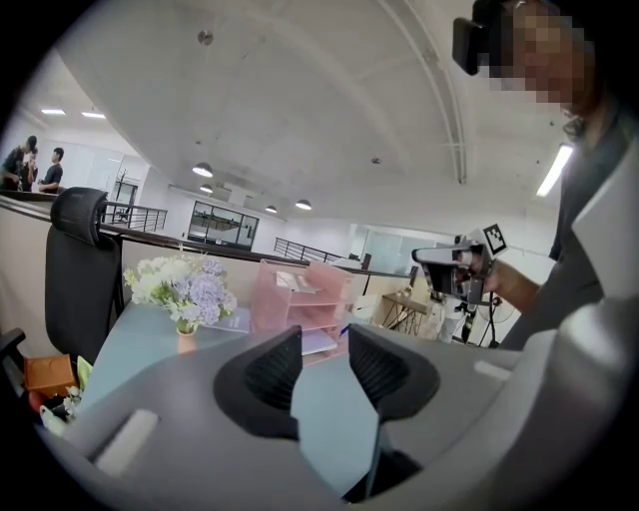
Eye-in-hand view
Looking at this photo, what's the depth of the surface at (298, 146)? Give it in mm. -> Close to 3419 mm.
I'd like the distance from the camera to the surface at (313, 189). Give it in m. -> It's roughly 5.700 m from the lens.
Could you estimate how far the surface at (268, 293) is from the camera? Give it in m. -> That's 0.475 m.
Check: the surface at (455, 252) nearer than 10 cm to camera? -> no
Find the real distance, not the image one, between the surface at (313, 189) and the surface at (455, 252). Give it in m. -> Roughly 6.065 m in a straight line.
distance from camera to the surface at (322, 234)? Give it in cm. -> Looks like 597.1 cm.
